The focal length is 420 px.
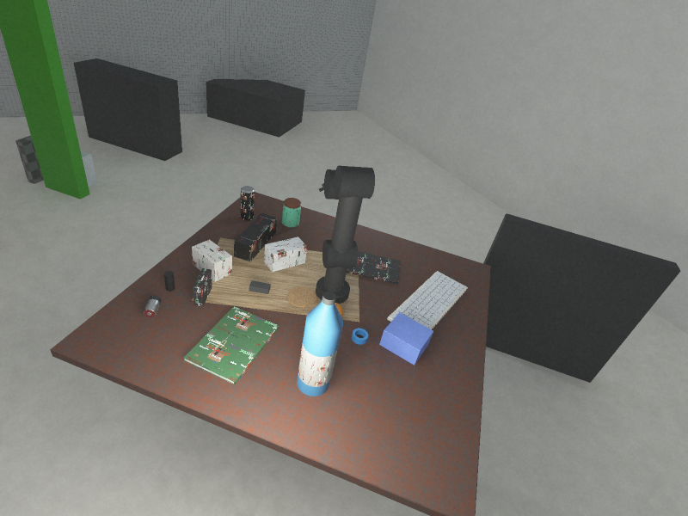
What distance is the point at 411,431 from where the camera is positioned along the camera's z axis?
1051mm

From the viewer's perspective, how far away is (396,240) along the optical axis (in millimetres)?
1754

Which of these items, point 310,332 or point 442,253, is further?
point 442,253

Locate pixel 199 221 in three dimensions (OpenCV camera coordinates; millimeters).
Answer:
(-951, -241, 2772)

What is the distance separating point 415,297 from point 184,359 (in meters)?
0.759

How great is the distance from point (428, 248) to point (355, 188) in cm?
70.7

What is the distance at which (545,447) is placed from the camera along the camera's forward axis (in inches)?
71.87

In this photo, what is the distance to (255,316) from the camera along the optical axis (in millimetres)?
1262

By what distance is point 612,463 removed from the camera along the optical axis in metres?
1.814

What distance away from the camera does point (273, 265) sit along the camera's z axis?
4.732ft

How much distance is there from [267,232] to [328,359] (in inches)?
27.35

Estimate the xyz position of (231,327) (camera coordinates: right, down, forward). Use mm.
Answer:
(-324, 200, 1214)

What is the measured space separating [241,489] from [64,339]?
809 millimetres

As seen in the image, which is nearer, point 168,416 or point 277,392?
point 277,392

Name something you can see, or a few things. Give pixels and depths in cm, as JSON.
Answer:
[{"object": "can", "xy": [247, 203], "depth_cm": 163.6}, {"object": "box", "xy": [254, 237], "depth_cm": 148.3}, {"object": "keyboard", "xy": [431, 300], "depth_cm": 145.2}]

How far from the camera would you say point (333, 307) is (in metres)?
0.946

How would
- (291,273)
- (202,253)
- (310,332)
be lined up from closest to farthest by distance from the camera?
(310,332)
(202,253)
(291,273)

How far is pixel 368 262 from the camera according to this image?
5.177ft
